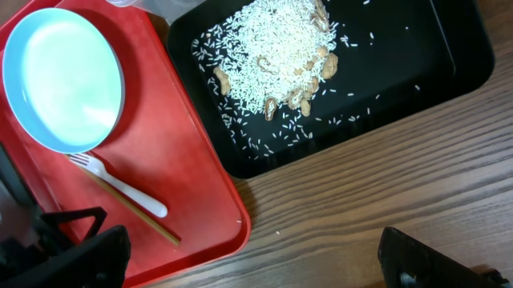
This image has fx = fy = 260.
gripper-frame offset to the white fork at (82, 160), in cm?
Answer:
Left 24.6 cm, then down 10.4 cm, then forward 25.2 cm
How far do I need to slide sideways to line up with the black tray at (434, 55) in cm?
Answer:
Right 18.1 cm
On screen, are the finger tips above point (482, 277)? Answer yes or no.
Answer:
Yes
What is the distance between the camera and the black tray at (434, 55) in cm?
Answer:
About 26.2 cm
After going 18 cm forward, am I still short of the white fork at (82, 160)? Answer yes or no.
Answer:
Yes
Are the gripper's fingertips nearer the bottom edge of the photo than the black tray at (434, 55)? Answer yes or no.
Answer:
Yes
